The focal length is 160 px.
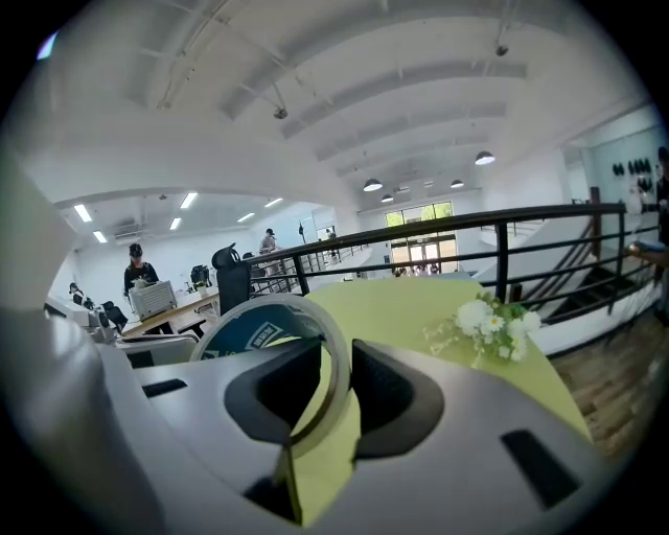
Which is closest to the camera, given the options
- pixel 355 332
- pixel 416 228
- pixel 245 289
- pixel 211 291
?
pixel 355 332

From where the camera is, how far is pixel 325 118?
2639mm

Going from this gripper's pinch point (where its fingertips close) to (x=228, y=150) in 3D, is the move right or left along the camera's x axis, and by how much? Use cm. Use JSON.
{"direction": "left", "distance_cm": 176.0}

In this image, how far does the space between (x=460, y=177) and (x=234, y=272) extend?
7.165 metres

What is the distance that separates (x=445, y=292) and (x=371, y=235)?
0.527 metres

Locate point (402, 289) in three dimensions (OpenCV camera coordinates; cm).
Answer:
(27.3, 10.4, 61.6)

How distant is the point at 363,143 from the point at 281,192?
260.4 cm

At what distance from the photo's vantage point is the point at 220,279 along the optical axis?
1.089 metres

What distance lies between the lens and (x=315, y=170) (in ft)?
13.658

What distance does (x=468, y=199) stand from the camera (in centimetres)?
479.3

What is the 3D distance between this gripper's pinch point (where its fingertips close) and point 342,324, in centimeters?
38.6

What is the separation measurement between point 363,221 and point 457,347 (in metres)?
6.841

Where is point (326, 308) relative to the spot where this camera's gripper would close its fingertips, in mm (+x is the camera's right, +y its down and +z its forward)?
(-31, 119, 495)

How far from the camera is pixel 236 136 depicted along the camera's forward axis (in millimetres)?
2037

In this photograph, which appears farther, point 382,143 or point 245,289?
point 382,143

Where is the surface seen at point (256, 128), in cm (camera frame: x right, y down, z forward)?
(-159.3, -273.3, 236.5)

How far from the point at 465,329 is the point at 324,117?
13.018 ft

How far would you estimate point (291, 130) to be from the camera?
2.868 meters

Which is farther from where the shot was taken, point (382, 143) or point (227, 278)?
point (382, 143)

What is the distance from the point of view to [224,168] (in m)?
1.932

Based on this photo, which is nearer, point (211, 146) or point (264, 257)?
point (264, 257)

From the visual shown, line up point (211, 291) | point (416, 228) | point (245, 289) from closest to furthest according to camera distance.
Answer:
point (416, 228), point (245, 289), point (211, 291)

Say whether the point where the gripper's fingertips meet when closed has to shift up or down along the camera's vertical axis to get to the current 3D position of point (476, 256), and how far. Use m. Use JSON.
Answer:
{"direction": "up", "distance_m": 0.099}

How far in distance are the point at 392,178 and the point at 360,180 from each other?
49.74 inches

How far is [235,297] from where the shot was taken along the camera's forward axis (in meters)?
0.992

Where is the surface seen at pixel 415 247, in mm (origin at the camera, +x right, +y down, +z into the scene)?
(3538, -784, 6614)

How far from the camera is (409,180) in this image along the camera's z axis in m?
5.331
